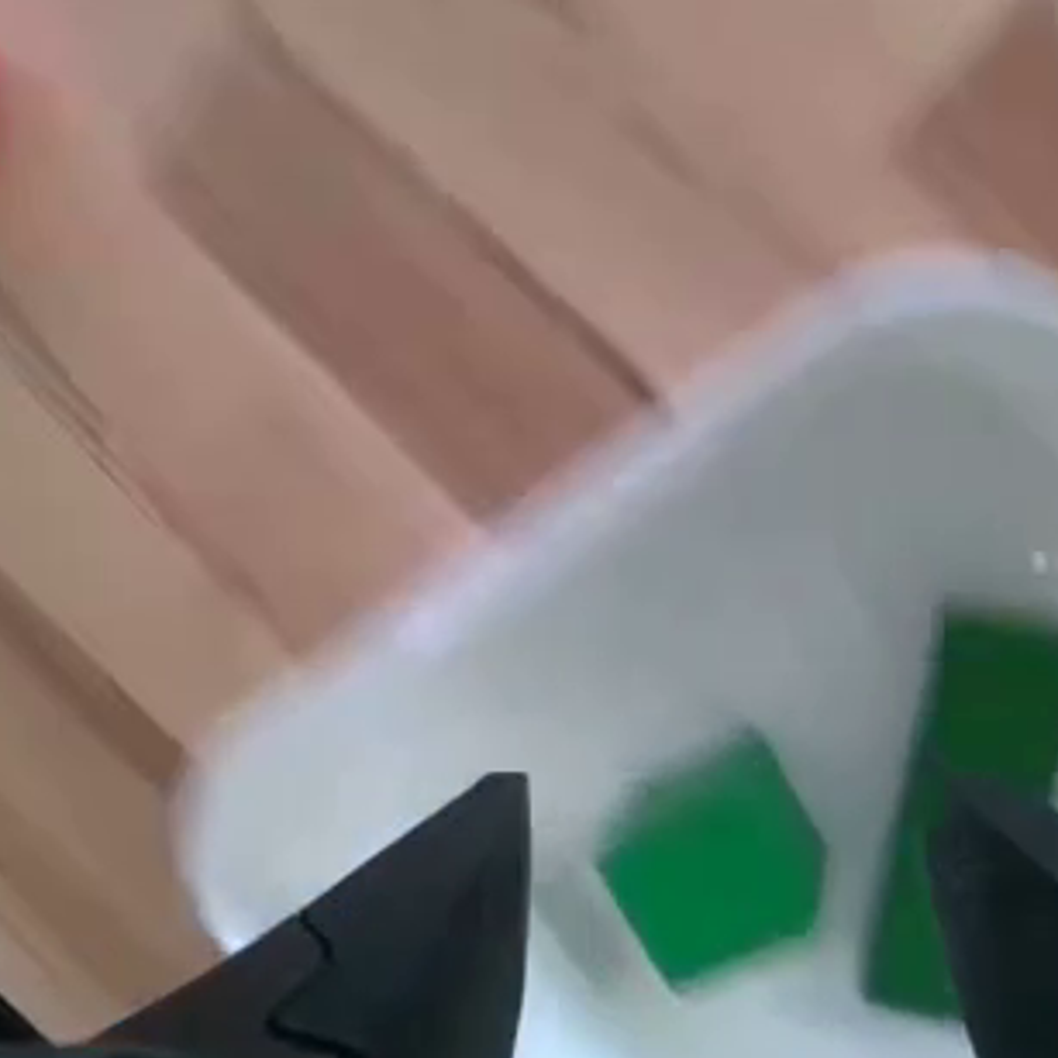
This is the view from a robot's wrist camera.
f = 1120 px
Q1. More than 21 millimeters wide: is that true of the green block at x=708, y=863?
A1. yes

Q2. What's the depth of the white plastic bin in this frame (millimetres)? A rough figure will do. Answer in a sentence.
A2. It's about 201 millimeters away.

